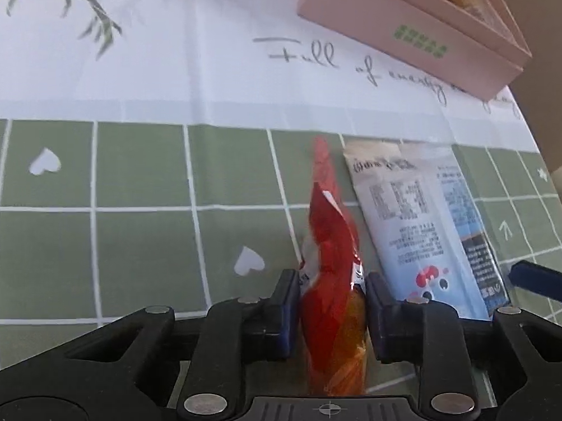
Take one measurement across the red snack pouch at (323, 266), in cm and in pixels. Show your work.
Actual size ≈ 2.0 cm
Edges: (300, 268), (361, 265)
Size in pixels = √((361 - 300)² + (268 - 265)²) = 61 px
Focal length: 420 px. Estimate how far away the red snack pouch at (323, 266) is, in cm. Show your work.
Depth = focal length × actual size / size in pixels = 420 × 2.0 / 61 = 13.8 cm
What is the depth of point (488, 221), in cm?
28.4
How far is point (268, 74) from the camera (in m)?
0.257
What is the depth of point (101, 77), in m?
0.198
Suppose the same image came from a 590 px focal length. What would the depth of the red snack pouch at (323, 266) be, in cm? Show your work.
Depth = focal length × actual size / size in pixels = 590 × 2.0 / 61 = 19.3 cm
